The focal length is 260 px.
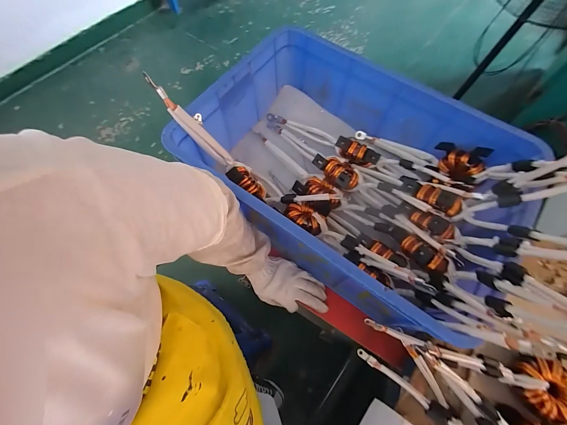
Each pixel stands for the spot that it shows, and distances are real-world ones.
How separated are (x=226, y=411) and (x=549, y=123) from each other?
1847 mm

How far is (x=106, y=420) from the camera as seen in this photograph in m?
0.212

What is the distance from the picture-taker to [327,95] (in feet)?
2.297

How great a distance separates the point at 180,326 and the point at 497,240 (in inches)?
20.29

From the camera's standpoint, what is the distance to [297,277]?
545 mm

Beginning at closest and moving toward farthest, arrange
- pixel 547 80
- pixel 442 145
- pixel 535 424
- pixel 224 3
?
pixel 535 424, pixel 442 145, pixel 547 80, pixel 224 3

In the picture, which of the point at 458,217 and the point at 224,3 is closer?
the point at 458,217

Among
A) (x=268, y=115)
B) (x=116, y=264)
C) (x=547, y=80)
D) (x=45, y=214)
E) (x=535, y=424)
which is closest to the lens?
(x=45, y=214)

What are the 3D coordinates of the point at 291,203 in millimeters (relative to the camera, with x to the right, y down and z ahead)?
(18, -20, 572)

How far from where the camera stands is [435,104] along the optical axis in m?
0.543

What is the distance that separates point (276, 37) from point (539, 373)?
32.61 inches

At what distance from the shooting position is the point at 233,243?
430 mm

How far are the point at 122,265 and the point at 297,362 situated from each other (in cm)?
113.9

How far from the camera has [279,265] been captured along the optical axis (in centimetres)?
54.8

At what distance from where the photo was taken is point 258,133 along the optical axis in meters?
0.704

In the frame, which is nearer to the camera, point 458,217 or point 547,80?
point 458,217

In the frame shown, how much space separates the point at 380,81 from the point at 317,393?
1.156 metres

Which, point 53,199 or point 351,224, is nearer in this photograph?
point 53,199

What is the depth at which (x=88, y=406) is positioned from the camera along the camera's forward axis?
0.599 ft

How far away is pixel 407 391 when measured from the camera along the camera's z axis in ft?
1.459

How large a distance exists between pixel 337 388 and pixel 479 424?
750mm

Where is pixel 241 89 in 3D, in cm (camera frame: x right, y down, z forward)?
(-9.7, -28.1, 59.6)

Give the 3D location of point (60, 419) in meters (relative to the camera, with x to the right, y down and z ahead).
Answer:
(-0.140, 0.131, 0.164)
